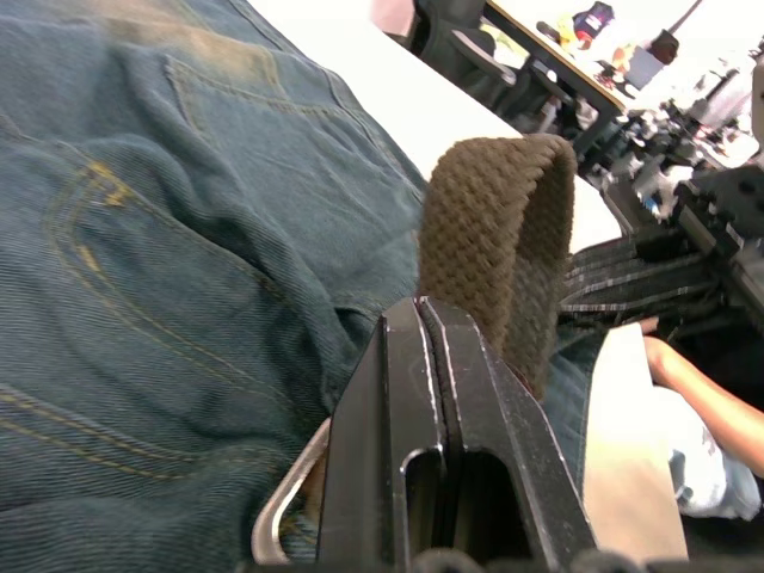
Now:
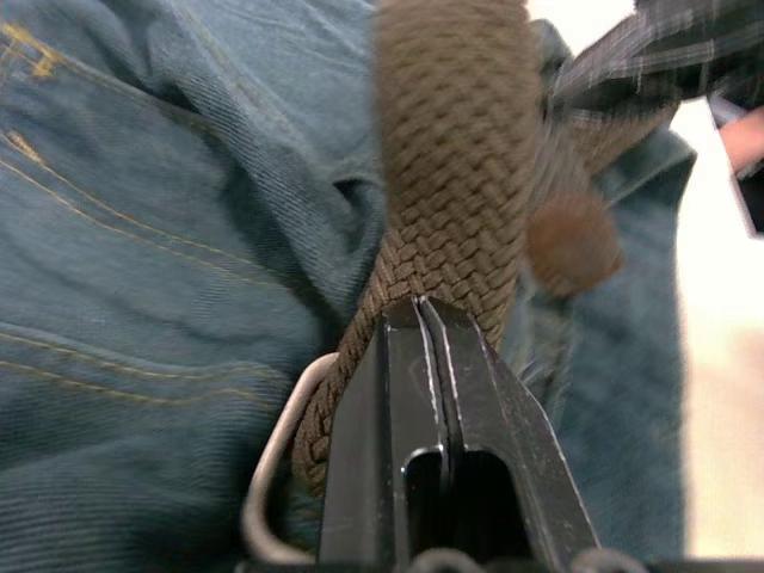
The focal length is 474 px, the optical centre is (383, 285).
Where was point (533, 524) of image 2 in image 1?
on the gripper
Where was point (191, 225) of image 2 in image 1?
[204, 338]
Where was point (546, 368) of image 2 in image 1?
hidden
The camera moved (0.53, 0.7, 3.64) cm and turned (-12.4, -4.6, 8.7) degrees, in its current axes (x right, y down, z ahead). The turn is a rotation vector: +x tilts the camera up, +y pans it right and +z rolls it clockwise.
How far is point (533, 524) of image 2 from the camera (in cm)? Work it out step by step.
In image 1: it moves with the camera, so can't triangulate
Depth ≈ 5.2 cm
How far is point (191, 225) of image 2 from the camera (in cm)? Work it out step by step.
In image 1: (204, 338)
Lens distortion: small
Without the rotation = (204, 338) rotated by (12.4, 4.6, -8.7) degrees = (249, 258)
Shift in x = 249 - 191 = 58 px
Pixels from centre = 249 - 383 = -134 px
Depth = (focal length × move right - pixels from centre × move ahead) / shift = (474 × 0.53 - (-134) × 3.64) / 58 = (251.22 - (-487.76)) / 58 = 738.98 / 58 = 12.7 cm
